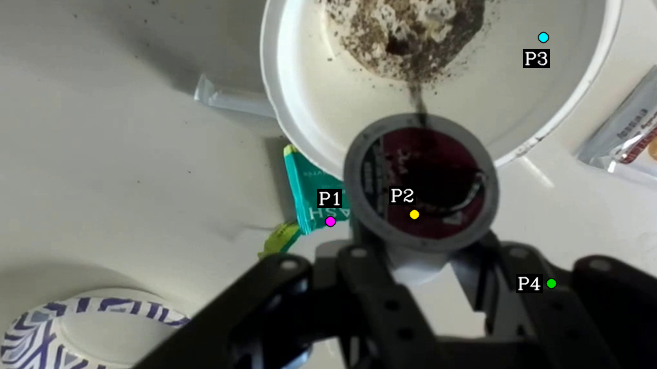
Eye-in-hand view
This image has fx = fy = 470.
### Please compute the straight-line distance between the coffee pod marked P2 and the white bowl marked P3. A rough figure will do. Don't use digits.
six inches

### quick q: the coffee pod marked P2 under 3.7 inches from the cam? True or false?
false

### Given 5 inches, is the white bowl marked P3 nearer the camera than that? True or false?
false

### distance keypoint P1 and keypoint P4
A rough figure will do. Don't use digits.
nine inches

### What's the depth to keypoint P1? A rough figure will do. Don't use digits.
thirteen inches

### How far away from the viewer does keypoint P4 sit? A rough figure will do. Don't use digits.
four inches

